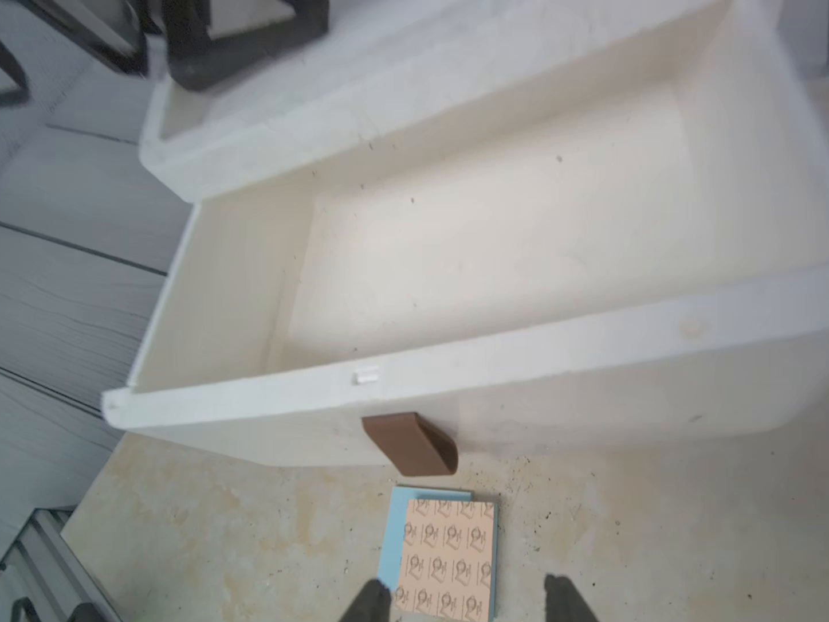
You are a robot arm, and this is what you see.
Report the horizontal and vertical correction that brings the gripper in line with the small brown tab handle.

1.8 centimeters left; 0.0 centimeters up

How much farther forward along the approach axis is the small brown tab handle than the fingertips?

4.6 centimeters

